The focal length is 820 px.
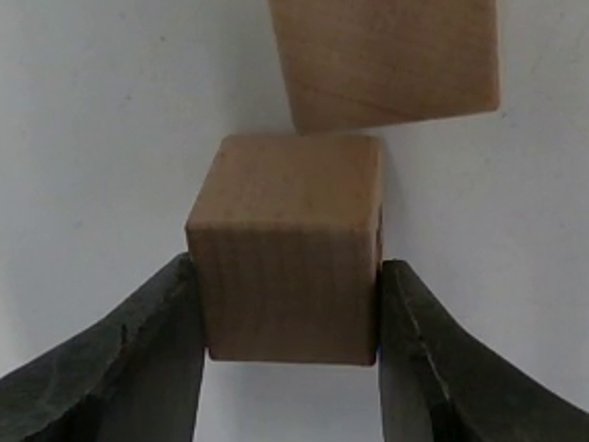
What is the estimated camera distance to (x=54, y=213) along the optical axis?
16.4 centimetres

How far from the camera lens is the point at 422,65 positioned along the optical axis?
112 millimetres

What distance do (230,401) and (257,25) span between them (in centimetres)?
9.3

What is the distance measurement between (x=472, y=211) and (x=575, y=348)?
0.045 m

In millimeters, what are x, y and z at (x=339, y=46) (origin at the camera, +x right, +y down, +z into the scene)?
(6, -24, 110)

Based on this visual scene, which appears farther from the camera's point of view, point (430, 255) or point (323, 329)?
point (430, 255)

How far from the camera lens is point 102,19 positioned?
0.141 m

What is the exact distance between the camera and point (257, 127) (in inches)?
5.96

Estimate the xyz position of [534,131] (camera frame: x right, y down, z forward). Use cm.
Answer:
(4.5, -1.7, 15.0)

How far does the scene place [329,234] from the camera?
0.417ft

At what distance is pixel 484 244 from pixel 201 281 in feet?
0.202

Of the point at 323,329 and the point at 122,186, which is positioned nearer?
the point at 323,329

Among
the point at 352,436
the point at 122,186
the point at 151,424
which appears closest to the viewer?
the point at 151,424

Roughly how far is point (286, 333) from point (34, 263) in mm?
62

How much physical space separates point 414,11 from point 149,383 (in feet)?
0.194

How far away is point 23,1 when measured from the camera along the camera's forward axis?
13.9 cm

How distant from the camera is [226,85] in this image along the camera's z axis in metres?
0.147

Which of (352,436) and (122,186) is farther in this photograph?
(352,436)

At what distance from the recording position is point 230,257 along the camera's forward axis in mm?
132

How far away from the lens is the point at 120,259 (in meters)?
0.170

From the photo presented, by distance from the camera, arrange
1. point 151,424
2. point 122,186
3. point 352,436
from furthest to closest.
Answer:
1. point 352,436
2. point 122,186
3. point 151,424

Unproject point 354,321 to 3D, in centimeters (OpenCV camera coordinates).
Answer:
(1.0, 1.7, 13.7)

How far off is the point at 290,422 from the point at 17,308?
0.222 ft
